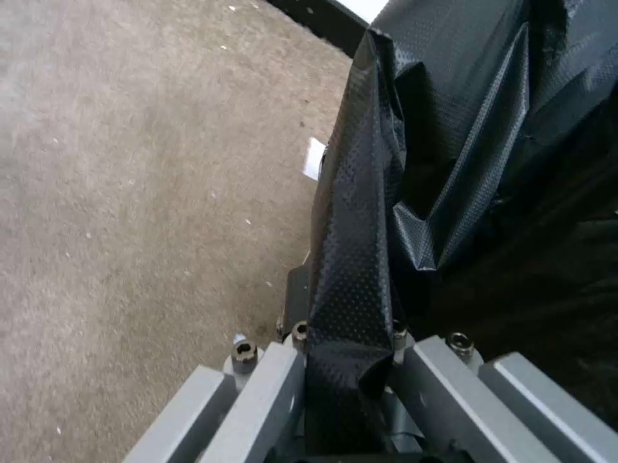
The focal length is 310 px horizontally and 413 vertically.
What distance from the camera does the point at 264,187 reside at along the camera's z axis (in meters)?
0.412

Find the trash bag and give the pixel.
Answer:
(450, 161)

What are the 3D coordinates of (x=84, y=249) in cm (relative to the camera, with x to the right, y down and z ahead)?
(-22.9, 1.1, 31.8)

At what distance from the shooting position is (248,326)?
0.354 meters

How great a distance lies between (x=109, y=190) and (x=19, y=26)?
185 mm

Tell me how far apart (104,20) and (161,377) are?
345 mm

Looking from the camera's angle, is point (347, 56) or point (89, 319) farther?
point (347, 56)

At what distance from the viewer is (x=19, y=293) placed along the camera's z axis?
290mm

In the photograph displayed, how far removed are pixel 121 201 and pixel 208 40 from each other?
0.218m

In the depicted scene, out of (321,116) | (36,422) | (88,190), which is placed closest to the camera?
(36,422)

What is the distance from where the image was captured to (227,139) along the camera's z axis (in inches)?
16.24

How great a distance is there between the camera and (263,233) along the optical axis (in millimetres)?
393

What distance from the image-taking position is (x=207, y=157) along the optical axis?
0.395m

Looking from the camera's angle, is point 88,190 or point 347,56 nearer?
point 88,190

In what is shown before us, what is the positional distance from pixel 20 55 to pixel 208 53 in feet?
0.688

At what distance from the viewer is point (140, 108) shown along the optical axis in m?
0.382

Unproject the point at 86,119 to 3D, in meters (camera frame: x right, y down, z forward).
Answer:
(-0.254, -0.099, 0.356)

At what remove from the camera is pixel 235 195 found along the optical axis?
0.394 metres
